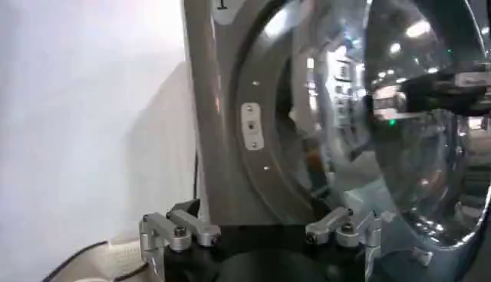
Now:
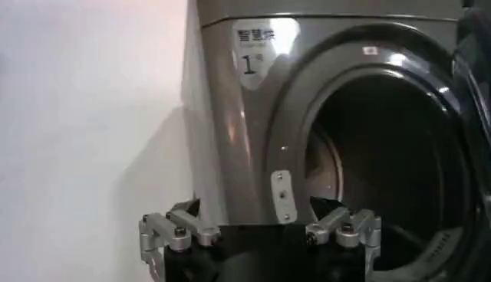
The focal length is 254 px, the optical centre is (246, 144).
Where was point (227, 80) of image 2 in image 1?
[201, 16]
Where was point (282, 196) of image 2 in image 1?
[251, 127]
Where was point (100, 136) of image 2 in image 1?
[110, 89]
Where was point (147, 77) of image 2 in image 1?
[152, 32]
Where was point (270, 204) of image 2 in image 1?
[238, 133]
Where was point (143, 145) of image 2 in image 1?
[149, 98]
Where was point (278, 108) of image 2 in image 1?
[250, 44]
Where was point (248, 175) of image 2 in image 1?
[218, 105]
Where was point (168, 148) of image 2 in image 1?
[173, 101]
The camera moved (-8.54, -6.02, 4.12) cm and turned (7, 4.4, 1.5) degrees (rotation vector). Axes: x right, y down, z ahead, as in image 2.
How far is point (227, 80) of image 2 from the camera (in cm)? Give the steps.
Same point in image 1: (201, 16)
Lens distortion: small
Corrected for the turn = (201, 16) rotated by (-7, -4.4, -1.5) degrees = (181, 52)
Shift in x = 181 - 227 = -46 px
Pixels from centre = 181 - 246 = -65 px
Depth = (focal length · move right - pixels from centre · move ahead) / shift = (254 · (-8.54) - (-65) · 4.12) / (-46) = (-2169.16 - (-267.8)) / (-46) = -1901.36 / (-46) = 41.3 cm
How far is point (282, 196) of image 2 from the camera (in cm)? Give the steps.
Same point in image 1: (251, 127)
Lens distortion: small
Corrected for the turn = (251, 127) rotated by (-7, -4.4, -1.5) degrees = (231, 158)
Shift in x = 231 - 282 = -51 px
Pixels from centre = 231 - 246 = -15 px
Depth = (focal length · move right - pixels from centre · move ahead) / shift = (254 · (-8.54) - (-15) · 4.12) / (-51) = (-2169.16 - (-61.8)) / (-51) = -2107.36 / (-51) = 41.3 cm
